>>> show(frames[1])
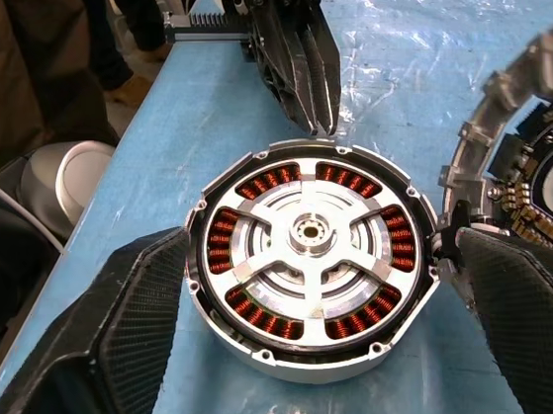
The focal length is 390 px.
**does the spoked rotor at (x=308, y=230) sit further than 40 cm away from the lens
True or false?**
false

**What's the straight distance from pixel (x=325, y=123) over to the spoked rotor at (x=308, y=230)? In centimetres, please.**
around 5.5 cm

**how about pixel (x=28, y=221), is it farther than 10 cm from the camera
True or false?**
true

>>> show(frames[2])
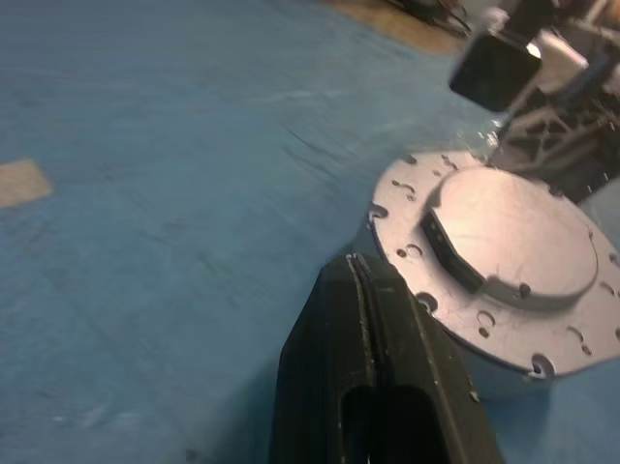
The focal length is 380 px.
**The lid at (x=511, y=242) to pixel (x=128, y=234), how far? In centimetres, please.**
around 14.2 cm

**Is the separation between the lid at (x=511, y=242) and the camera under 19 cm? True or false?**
true

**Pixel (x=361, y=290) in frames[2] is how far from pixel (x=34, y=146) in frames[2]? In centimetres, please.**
around 17.8 cm

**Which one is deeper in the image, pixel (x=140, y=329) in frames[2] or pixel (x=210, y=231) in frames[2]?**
pixel (x=210, y=231) in frames[2]

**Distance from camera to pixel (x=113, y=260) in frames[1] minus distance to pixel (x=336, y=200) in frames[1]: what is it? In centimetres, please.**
around -7.5 cm

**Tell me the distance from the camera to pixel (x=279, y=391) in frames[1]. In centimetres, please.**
around 15.3 cm

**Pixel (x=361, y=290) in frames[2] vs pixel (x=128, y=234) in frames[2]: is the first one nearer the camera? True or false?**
true

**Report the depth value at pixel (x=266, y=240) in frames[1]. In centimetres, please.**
around 14.6 cm

